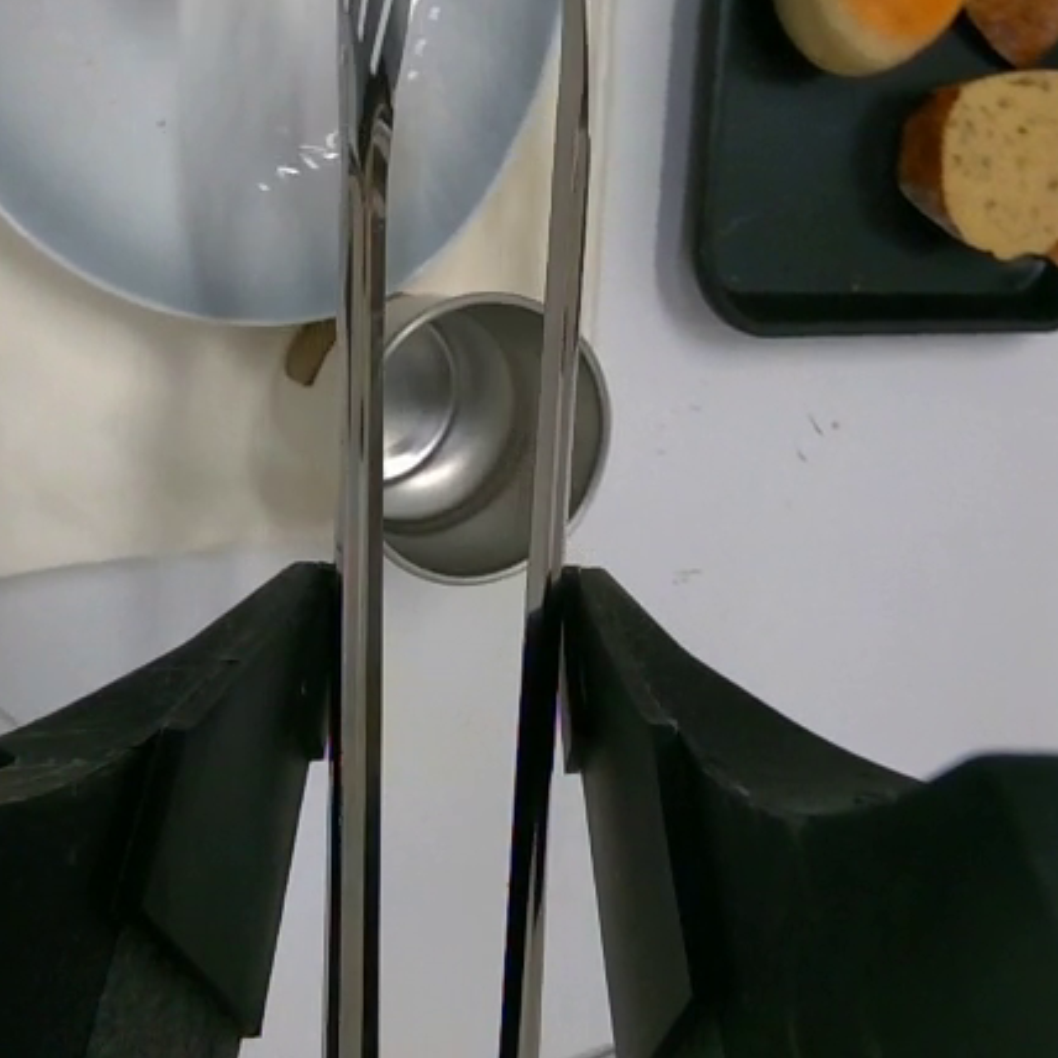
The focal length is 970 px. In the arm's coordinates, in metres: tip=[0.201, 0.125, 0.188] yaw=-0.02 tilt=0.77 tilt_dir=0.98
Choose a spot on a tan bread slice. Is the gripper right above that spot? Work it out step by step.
Tan bread slice: at (1009, 154)
Spot straight below the gripper: (213, 404)
Gap right in the picture: about 0.323 m
Gap up in the picture: about 0.082 m
Picture right, in the arm's axes = (cos(yaw), sin(yaw)) = (cos(-0.02), sin(-0.02)) = (1.000, -0.020)
Picture up, in the arm's axes = (-sin(yaw), cos(yaw)) = (0.020, 1.000)
Move = gap right * picture right + gap up * picture up = 0.323 * (1.000, -0.020) + 0.082 * (0.020, 1.000) = (0.325, 0.076) m
Target = tip + move = (0.201, 0.125) + (0.325, 0.076) = (0.526, 0.201) m
Distance to move = sqrt(0.325^2 + 0.076^2) = 0.334 m
Lined up (within 0.02 m)? 0.334 >= 0.02, so no
